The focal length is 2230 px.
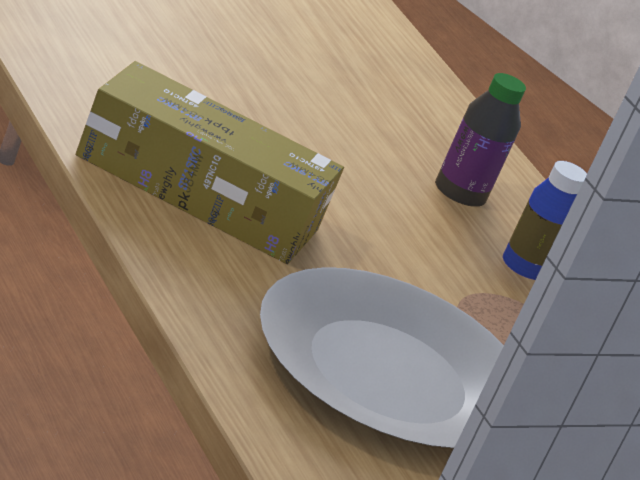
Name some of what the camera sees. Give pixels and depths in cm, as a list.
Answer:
- box (209, 161): 175.7 cm

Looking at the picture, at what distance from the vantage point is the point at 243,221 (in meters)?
1.767

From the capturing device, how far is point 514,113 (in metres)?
1.930

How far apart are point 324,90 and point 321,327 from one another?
40.9 cm

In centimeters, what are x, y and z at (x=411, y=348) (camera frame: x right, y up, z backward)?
(7.1, -8.4, -172.2)

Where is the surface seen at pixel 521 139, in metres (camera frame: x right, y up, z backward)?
(0.391, 0.195, -4.336)

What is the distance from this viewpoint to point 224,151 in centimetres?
175.1

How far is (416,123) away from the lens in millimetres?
2066

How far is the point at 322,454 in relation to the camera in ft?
5.147

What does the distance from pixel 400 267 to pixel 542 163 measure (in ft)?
8.140

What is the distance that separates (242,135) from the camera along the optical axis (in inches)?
70.24

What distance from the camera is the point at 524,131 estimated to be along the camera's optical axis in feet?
14.342

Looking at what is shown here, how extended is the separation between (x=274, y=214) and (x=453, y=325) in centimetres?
16.5

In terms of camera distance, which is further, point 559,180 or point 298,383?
point 559,180

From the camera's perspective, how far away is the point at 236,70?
6.647 feet

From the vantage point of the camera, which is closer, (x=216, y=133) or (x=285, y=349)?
(x=285, y=349)

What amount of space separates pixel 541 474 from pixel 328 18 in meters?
0.950
